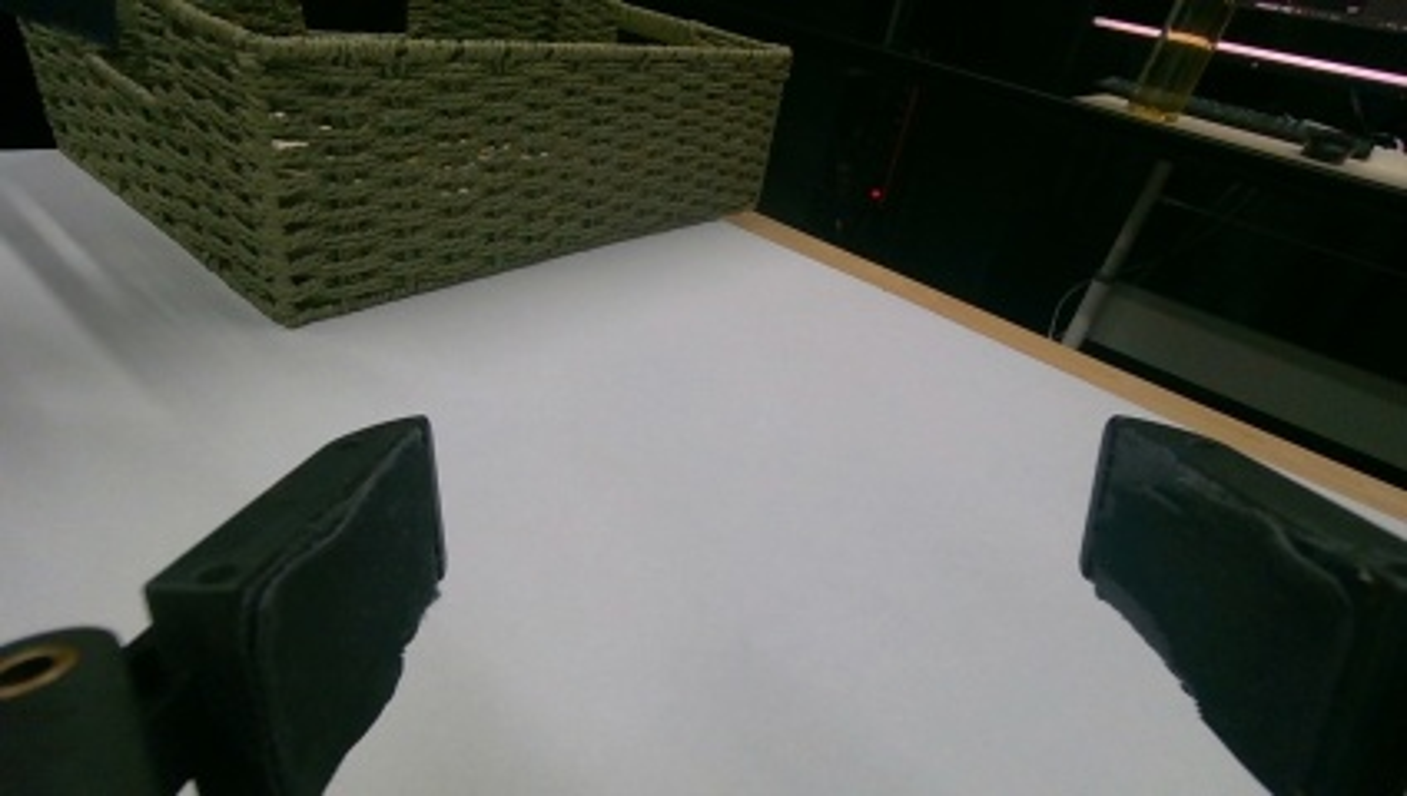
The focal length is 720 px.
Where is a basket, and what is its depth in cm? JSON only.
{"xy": [413, 150], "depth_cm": 32.7}
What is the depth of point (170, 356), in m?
0.288
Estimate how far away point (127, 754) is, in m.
0.048
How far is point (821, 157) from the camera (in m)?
1.813
